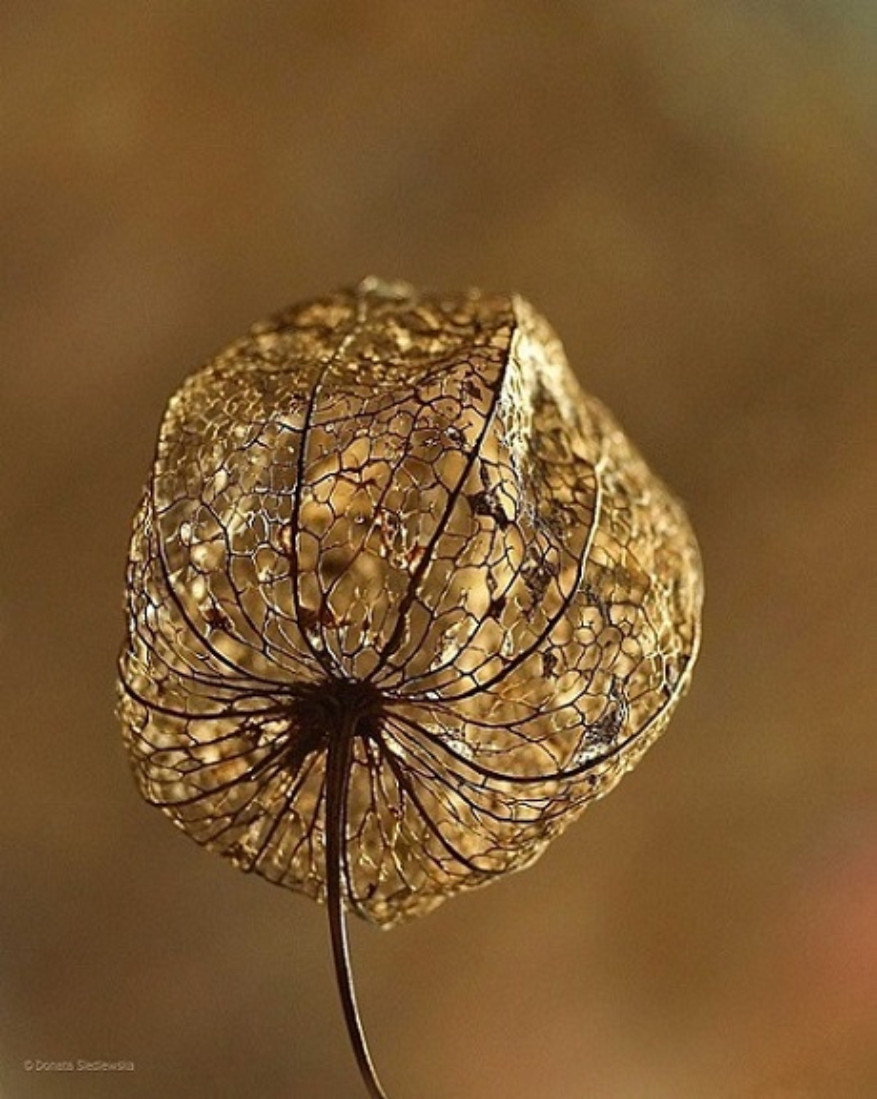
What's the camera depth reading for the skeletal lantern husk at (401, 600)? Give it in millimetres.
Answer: about 133 millimetres
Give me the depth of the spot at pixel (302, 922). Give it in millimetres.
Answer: about 196 millimetres
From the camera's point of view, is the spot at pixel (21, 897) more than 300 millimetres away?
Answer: no
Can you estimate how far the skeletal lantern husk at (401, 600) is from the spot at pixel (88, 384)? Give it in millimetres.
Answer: about 71 millimetres
